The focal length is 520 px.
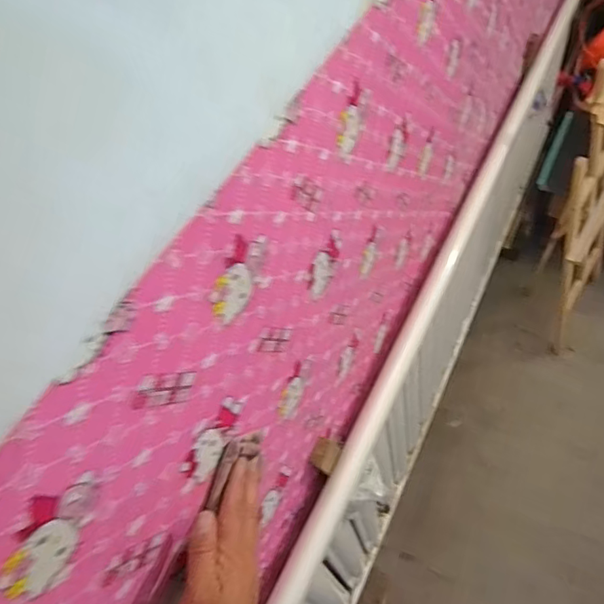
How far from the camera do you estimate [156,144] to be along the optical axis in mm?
341

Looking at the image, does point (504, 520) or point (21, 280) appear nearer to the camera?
point (21, 280)

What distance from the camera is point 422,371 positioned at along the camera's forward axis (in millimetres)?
1309

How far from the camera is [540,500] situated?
1.320 metres

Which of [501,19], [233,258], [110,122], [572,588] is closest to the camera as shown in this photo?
[110,122]

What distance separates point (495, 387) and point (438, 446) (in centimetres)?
24.4

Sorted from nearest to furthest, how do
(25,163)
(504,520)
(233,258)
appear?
(25,163) < (233,258) < (504,520)

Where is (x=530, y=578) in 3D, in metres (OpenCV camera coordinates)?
(0.593, 0.709, 1.241)

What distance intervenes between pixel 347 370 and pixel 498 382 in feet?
2.839

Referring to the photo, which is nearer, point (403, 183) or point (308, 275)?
point (308, 275)

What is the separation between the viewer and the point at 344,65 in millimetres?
499

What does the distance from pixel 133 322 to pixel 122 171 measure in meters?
0.102

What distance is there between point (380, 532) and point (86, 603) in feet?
2.777

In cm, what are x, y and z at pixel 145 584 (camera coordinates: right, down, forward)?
(-13.2, 25.1, 48.5)

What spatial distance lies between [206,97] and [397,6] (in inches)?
12.70

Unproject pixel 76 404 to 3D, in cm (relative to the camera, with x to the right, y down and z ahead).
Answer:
(-13.8, 6.5, 35.2)

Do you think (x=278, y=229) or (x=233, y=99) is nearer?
(x=233, y=99)

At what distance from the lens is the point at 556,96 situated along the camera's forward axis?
1820mm

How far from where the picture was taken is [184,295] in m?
0.409

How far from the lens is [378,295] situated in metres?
0.817

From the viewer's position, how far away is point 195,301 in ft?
1.384

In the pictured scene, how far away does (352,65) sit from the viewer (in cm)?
51.3

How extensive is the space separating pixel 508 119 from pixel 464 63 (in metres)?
0.427
